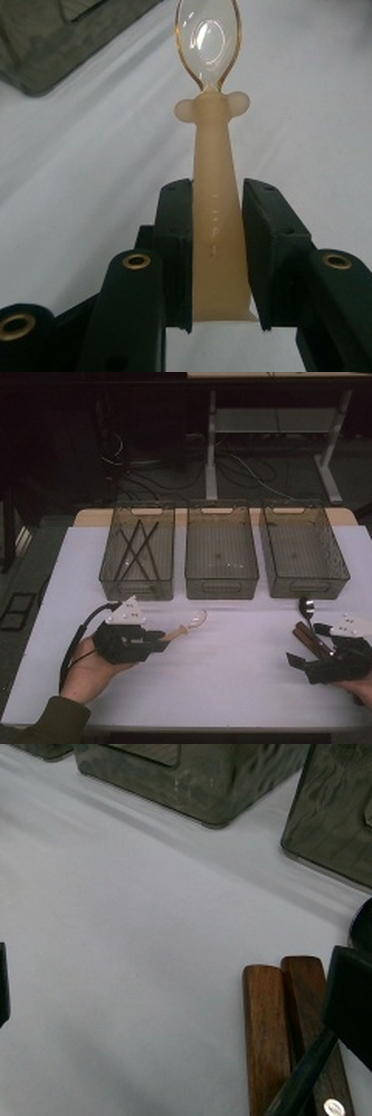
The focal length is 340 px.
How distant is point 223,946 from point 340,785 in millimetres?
91

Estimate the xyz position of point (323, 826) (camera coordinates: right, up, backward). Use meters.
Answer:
(0.069, 0.053, -0.185)

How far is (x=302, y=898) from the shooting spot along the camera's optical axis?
18.8cm

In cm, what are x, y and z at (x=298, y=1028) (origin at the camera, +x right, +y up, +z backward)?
(4.1, -3.7, -13.3)

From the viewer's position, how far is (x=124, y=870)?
20.0cm

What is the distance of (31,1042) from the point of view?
13.1cm

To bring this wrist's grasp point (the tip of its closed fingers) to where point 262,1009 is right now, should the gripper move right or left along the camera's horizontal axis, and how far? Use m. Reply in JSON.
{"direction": "right", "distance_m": 0.039}

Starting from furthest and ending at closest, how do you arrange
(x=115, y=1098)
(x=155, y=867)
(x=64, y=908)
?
1. (x=155, y=867)
2. (x=64, y=908)
3. (x=115, y=1098)

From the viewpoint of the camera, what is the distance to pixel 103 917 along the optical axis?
6.94 inches

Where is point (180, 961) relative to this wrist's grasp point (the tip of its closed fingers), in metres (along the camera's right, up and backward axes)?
(0.007, -0.008, -0.047)

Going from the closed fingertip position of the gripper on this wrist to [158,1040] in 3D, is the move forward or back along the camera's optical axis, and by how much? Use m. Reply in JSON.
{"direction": "forward", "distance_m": 0.023}

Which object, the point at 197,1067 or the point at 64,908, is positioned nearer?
the point at 197,1067

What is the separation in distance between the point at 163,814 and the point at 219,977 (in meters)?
0.134

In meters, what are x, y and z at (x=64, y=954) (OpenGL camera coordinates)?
(-0.060, -0.012, -0.160)

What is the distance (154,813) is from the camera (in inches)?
9.36

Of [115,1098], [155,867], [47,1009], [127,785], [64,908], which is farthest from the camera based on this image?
[127,785]

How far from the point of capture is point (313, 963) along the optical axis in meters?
0.151

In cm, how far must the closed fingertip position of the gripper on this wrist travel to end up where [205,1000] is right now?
4.6

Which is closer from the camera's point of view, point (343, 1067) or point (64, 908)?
point (343, 1067)

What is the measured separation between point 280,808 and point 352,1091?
17.9 centimetres

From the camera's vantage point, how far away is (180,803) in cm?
22.8

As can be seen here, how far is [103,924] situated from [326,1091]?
0.118 m

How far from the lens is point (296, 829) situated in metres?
0.195

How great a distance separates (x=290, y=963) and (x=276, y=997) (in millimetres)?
19

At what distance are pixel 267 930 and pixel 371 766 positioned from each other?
0.081m

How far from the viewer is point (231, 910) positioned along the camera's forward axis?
0.181m
